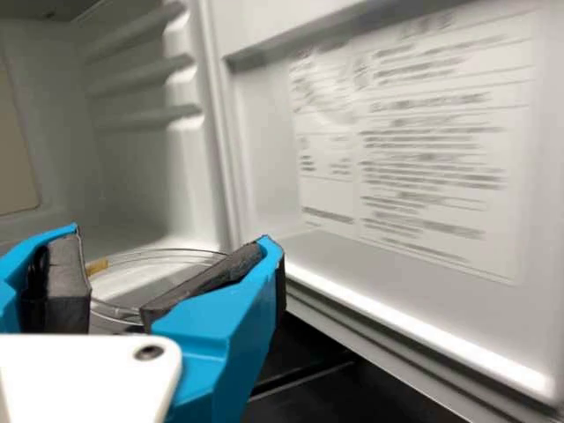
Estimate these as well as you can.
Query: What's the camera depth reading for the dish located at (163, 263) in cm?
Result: Approximately 40.6 centimeters.
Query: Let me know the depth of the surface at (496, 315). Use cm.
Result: Approximately 18.3 centimeters.
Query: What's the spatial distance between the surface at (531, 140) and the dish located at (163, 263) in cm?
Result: Approximately 34.2 centimeters.
